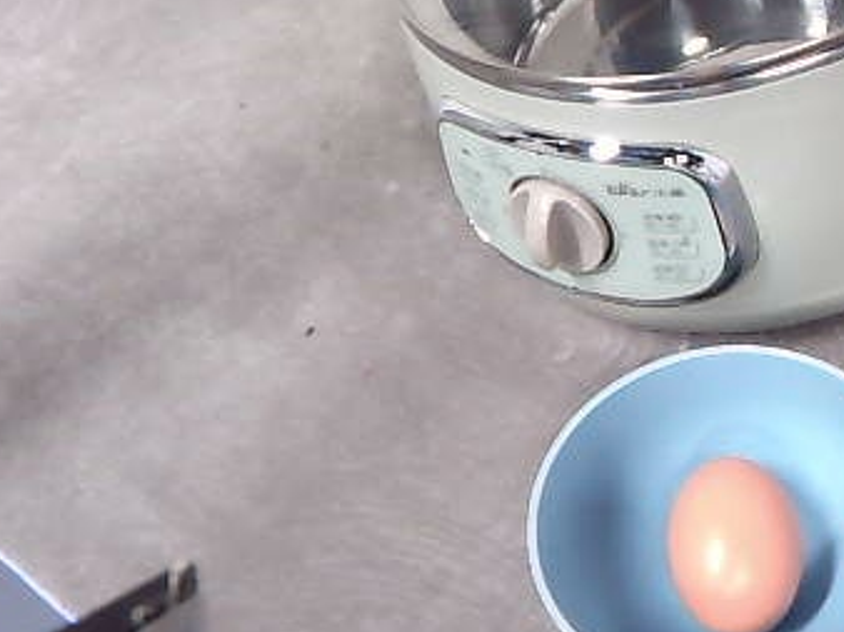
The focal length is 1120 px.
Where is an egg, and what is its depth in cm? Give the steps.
Pixel: (737, 548)
Endpoints: (667, 548), (802, 548)
Size in pixels = 802 - 667 = 135 px
Real size ~ 4.2 cm
Depth = focal length * real size / size in pixels = 1120 * 4.2 / 135 = 34.8 cm
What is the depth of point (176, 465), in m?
0.485
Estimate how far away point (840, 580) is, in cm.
36.2
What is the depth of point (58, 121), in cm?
66.3
